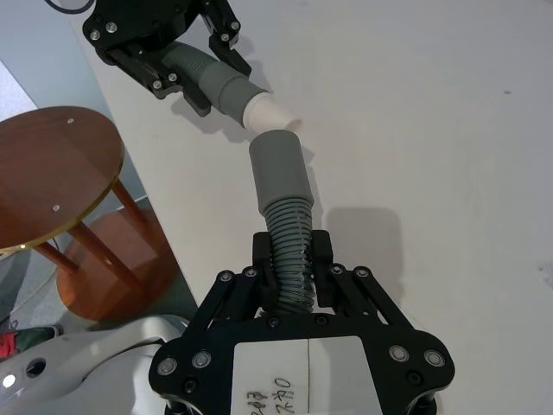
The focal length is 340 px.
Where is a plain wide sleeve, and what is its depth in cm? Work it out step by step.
Position in the image: (278, 173)
Opposite edges: (254, 176), (304, 164)
Span in pixels = √((304 - 254)² + (176 - 164)²) = 51 px
Actual span ≈ 2.7 cm
Distance = focal length × actual span / span in pixels = 340 × 2.7 / 51 = 18.0 cm
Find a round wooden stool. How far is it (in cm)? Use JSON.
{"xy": [52, 173], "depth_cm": 68.7}
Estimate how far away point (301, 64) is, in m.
0.35
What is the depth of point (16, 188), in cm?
67.7
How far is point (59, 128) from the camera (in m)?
0.75
